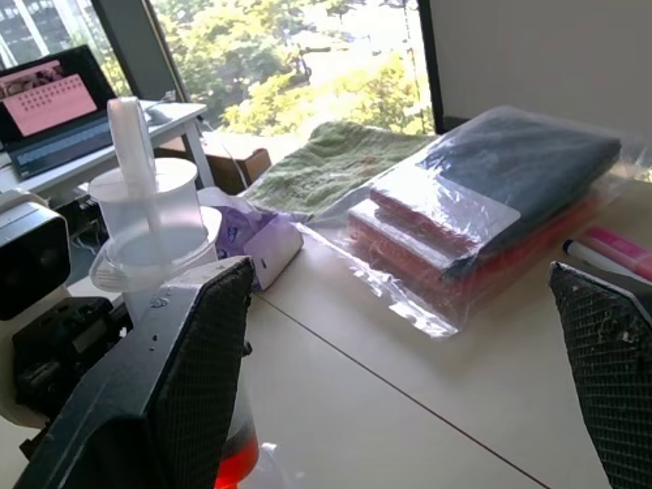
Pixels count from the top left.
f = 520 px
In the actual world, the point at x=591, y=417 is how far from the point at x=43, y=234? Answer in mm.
226 millimetres
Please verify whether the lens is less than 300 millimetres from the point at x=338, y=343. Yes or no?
no
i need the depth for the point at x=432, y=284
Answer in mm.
467 millimetres
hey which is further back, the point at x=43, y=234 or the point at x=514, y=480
the point at x=514, y=480
